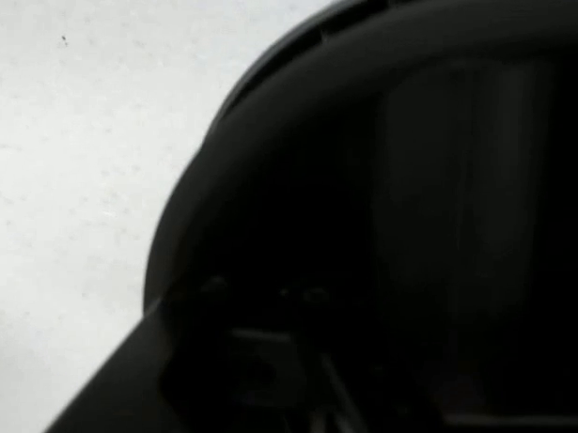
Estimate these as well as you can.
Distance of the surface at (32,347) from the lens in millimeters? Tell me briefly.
The depth is 437 mm.

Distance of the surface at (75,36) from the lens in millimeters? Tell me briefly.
The depth is 308 mm.

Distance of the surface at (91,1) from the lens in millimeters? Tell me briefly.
The depth is 297 mm.

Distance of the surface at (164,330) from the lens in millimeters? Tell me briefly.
The depth is 120 mm.

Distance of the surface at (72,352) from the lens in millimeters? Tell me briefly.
The depth is 430 mm.

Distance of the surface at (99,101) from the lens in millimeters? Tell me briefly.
The depth is 325 mm.

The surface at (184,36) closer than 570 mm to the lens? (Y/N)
Y.

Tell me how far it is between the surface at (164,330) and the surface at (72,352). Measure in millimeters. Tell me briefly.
Best guess: 336 mm.

